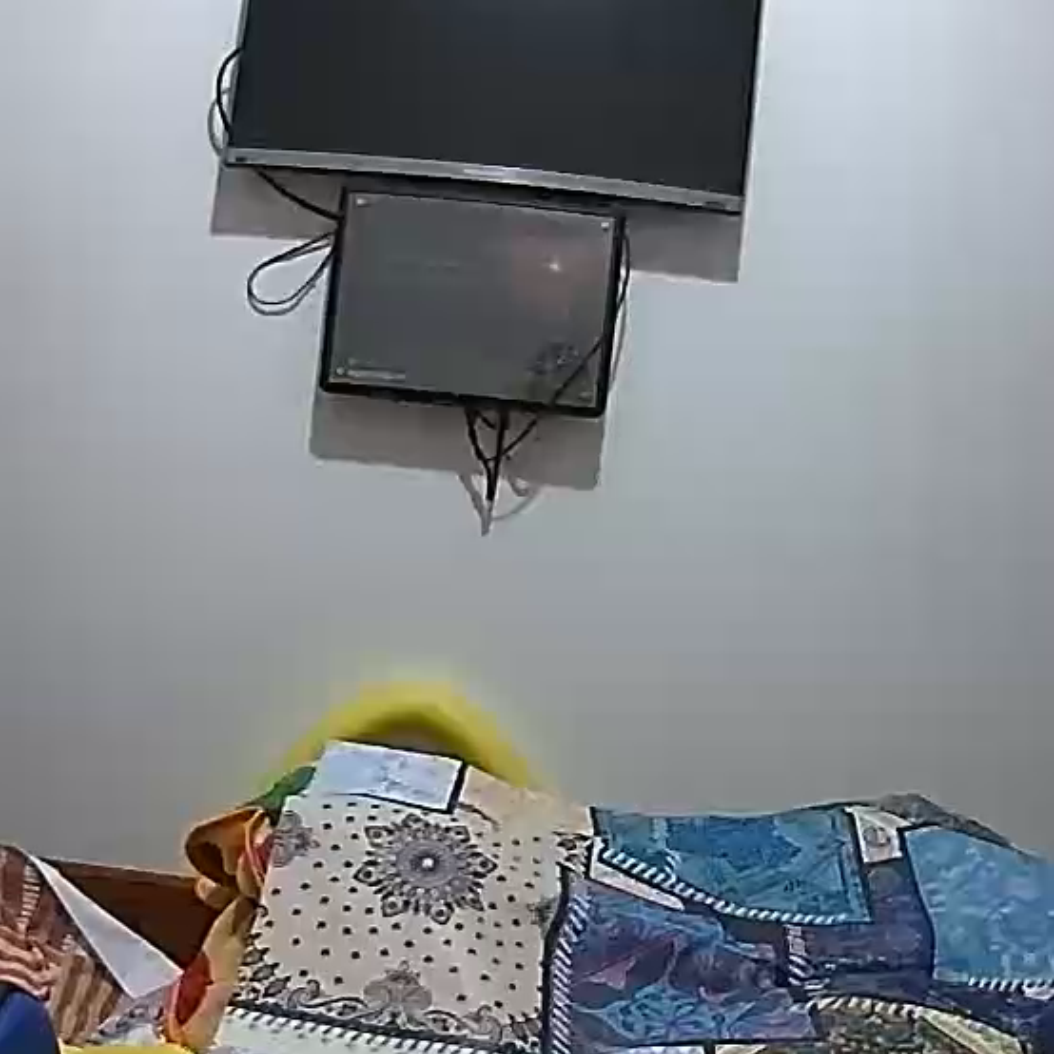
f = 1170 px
[request] if the fingers only open to 30 centimetres, is the smaller screen too wide for them? (yes/no)
[reply] yes
[request] Relative to the wall-mounted TV at column 499, row 42, where is the smaller screen at column 474, row 297 along the camera's left/right, up/down and forward/back axes? In centimetres, please.
[reply] left 3.2 centimetres, down 37.2 centimetres, forward 6.2 centimetres
